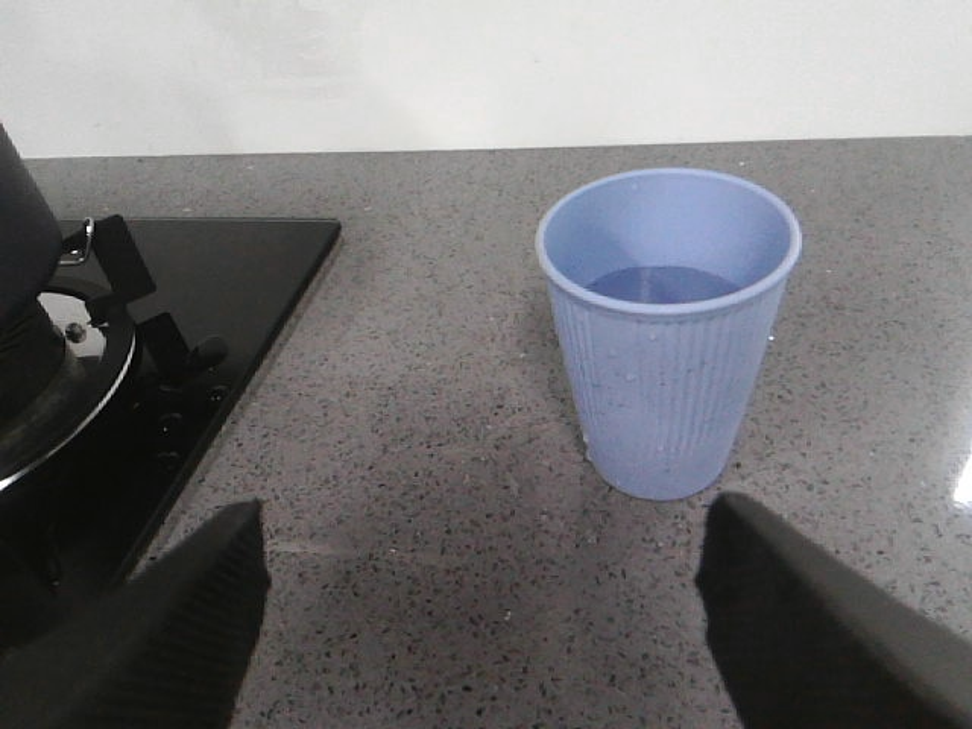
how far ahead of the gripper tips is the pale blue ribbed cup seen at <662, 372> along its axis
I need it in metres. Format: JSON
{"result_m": 0.113}
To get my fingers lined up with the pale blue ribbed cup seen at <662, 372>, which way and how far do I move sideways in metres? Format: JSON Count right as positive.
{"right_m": 0.054}
